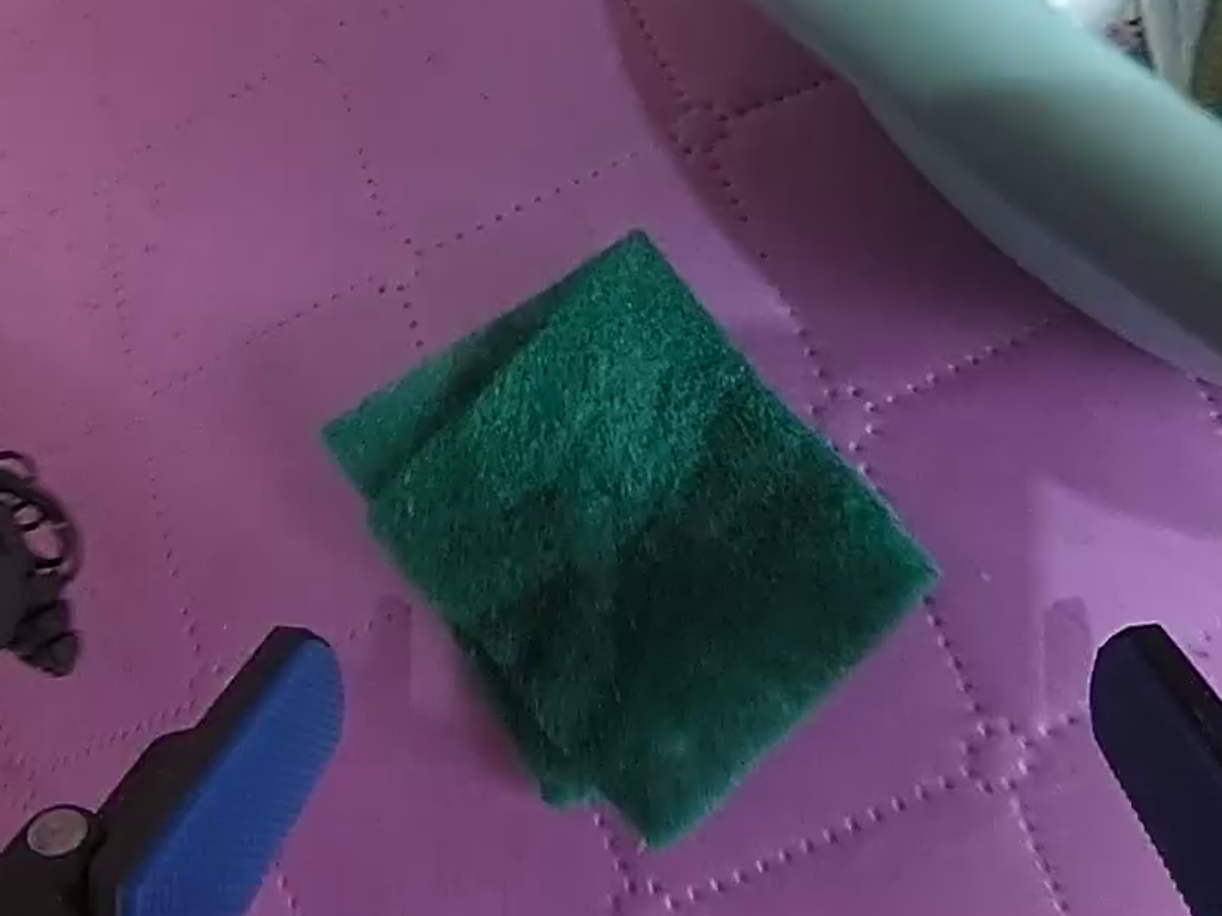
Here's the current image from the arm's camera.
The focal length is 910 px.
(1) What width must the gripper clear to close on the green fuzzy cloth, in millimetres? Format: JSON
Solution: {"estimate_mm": 62}
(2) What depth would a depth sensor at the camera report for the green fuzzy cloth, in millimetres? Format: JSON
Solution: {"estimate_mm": 133}
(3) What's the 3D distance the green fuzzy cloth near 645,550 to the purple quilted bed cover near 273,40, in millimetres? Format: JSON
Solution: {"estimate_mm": 138}
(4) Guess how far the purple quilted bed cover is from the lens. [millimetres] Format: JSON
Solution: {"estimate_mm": 173}
